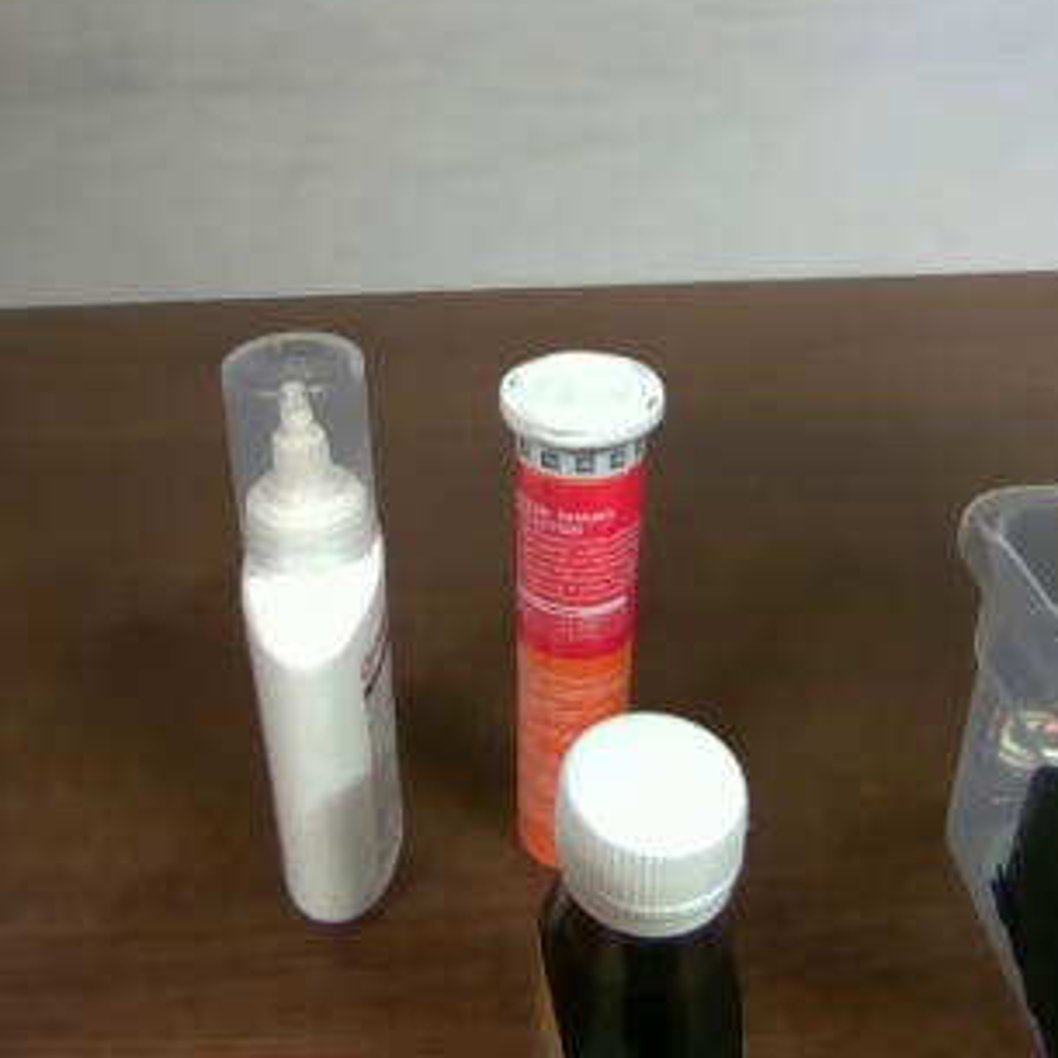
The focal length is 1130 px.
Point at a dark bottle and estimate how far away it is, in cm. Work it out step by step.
Pixel: (653, 796)
Opposite edges: (553, 885), (730, 888)
Size in the image = sqrt((730 - 553)^2 + (888 - 885)^2) = 177 px
True size: about 2.8 cm
Distance = focal length * true size / size in the image = 1130 * 2.8 / 177 = 17.9 cm
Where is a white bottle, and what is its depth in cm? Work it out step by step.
Pixel: (313, 574)
Opposite edges: (249, 633), (384, 624)
Size in the image = sqrt((384 - 249)^2 + (633 - 624)^2) = 135 px
True size: about 2.9 cm
Distance = focal length * true size / size in the image = 1130 * 2.9 / 135 = 24.3 cm
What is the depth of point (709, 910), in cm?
17.3
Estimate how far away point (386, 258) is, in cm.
61.8
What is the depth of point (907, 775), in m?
0.322
